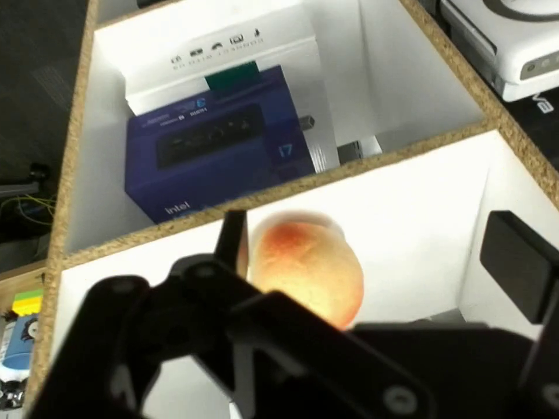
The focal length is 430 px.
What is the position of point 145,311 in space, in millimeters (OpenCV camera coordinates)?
(-32, 24, 103)

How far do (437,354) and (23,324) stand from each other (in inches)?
37.31

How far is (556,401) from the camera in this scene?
6.5cm

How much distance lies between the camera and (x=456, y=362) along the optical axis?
83 millimetres

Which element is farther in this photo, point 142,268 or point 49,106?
point 49,106

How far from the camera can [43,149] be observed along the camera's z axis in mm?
1306

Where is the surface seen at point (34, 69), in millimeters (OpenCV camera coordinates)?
(-645, -369, 1146)

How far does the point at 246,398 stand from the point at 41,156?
143.3cm

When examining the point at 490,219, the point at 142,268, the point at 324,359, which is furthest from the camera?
the point at 142,268

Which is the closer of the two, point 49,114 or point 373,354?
point 373,354

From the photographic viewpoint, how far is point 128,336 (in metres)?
0.090

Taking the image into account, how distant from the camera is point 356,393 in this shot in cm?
6.7

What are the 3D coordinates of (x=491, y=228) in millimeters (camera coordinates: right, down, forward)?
(76, 7, 151)

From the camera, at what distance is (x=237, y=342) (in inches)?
3.70

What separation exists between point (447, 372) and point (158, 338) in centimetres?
7.0

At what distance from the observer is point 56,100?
1206mm

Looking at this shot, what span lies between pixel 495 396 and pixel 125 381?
0.220 feet

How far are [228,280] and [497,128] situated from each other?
195 millimetres

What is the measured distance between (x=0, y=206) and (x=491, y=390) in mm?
1641

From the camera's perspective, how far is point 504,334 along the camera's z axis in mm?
91

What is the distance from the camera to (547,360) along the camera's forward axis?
7.2 cm

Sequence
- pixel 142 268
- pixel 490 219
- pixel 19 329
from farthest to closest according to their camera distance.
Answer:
pixel 19 329, pixel 142 268, pixel 490 219
